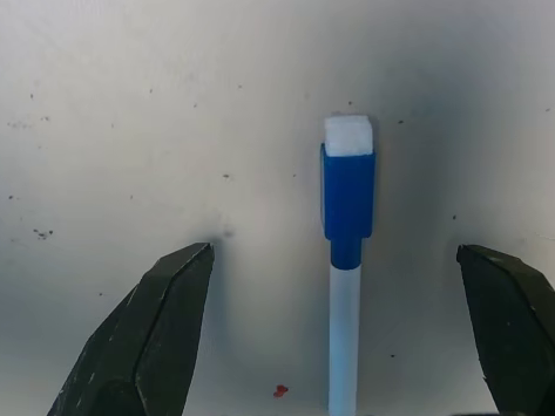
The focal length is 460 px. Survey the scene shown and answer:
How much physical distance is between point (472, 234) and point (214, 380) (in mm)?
100

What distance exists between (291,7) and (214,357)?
0.369 ft

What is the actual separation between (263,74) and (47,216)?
0.07 m

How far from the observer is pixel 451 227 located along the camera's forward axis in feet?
0.44

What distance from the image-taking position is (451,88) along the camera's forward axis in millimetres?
115

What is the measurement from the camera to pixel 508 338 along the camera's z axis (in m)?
0.09

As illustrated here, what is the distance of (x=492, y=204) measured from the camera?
0.13m

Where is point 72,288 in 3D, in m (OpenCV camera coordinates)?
(-0.063, 0.025, 0.142)

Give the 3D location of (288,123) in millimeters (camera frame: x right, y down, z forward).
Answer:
(3, -22, 119)

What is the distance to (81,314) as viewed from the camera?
147 mm

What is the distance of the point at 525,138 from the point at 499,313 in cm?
5.0

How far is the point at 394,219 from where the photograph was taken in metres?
0.13

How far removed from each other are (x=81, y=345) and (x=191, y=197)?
0.07m

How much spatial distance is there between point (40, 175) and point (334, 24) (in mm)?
86

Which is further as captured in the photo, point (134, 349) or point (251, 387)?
point (251, 387)

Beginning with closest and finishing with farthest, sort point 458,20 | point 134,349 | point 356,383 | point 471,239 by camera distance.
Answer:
1. point 134,349
2. point 458,20
3. point 471,239
4. point 356,383

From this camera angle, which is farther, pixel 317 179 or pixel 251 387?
pixel 251 387

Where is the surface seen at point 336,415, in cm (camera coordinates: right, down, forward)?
(2.1, 7.6, 16.5)

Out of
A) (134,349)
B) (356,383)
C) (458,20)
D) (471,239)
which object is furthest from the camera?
(356,383)

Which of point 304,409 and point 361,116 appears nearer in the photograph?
point 361,116

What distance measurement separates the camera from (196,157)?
12.3 cm

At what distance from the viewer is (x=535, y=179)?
0.418ft

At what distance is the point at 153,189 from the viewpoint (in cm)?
12.7
